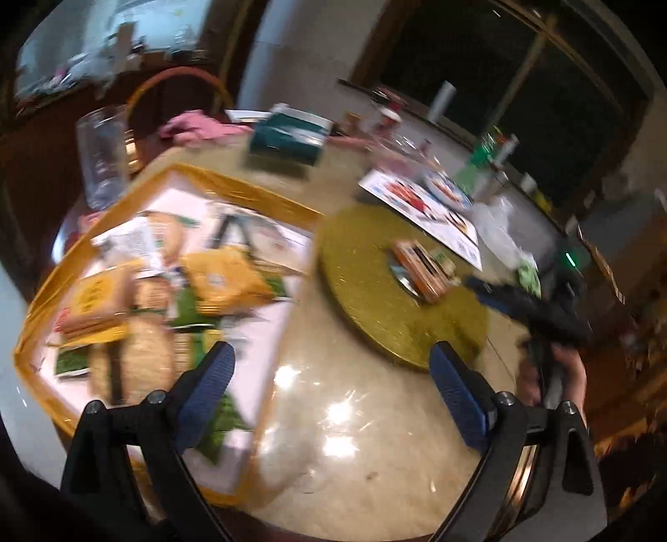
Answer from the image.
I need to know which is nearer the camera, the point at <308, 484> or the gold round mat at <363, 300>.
The point at <308, 484>
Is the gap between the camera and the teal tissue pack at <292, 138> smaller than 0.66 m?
Yes
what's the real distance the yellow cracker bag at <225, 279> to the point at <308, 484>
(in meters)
0.192 m
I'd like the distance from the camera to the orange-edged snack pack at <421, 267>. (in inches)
13.7 in
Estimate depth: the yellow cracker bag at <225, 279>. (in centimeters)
17.8 cm
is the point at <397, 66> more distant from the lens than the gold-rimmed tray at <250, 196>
Yes
